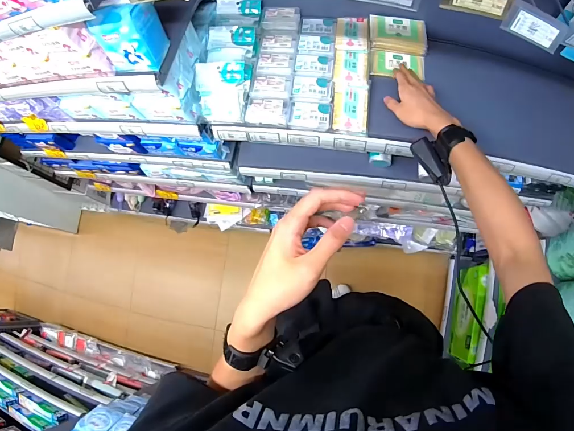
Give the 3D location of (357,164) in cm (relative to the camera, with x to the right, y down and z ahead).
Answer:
(17.4, -12.5, 85.0)

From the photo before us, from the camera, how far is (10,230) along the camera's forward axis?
1899 millimetres

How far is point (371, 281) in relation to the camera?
1.583 m

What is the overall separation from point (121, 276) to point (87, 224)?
39.4cm

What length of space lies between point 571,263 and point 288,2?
0.950 metres

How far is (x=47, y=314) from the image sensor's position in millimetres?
1731

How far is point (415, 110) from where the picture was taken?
0.544m

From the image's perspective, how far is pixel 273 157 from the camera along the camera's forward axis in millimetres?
889

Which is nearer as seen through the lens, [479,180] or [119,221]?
[479,180]

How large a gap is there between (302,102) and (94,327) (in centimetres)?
173.3

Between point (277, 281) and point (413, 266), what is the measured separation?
1362 millimetres

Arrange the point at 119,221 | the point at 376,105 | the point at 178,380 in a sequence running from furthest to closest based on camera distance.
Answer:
1. the point at 119,221
2. the point at 376,105
3. the point at 178,380

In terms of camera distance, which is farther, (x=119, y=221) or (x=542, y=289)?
(x=119, y=221)

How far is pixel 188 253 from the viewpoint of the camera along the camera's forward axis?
174.7 centimetres

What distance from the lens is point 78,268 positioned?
1.840m

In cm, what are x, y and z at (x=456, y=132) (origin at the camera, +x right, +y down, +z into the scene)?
(26.2, -12.8, 49.1)

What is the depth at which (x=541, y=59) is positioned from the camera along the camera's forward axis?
64.8 centimetres

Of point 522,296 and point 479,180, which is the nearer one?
point 522,296

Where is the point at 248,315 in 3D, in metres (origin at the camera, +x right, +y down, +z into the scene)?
(-0.039, 0.103, 0.352)

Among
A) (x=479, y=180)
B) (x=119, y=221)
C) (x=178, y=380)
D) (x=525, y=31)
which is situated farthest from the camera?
(x=119, y=221)

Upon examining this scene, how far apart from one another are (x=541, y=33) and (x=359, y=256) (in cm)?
133.8

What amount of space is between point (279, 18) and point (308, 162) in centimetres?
36.1

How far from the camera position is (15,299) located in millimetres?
1835
